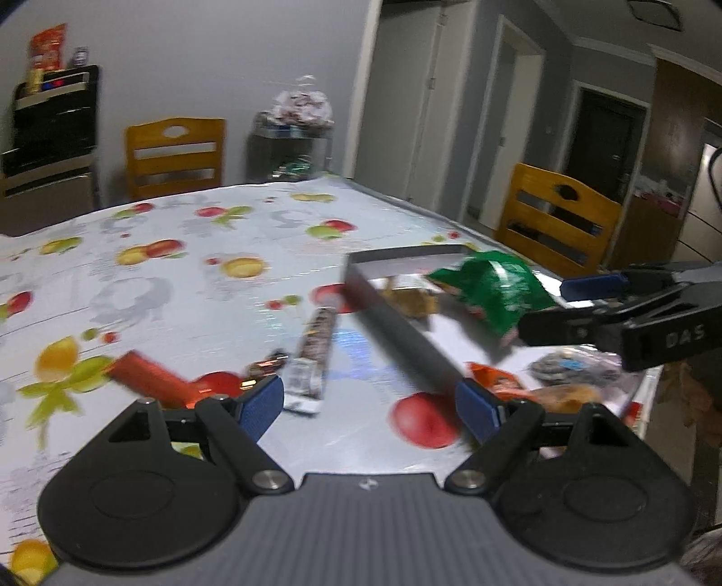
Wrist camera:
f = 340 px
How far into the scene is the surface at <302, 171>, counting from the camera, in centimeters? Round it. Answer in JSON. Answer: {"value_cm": 146}
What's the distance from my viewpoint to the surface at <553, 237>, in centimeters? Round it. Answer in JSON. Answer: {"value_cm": 102}
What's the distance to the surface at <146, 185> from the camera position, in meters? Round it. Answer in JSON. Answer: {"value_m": 1.06}
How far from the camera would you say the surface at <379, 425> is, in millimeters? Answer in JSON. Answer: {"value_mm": 224}
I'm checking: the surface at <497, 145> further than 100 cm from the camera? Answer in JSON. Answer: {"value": true}
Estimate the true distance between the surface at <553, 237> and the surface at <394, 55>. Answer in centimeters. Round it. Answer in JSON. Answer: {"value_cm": 215}
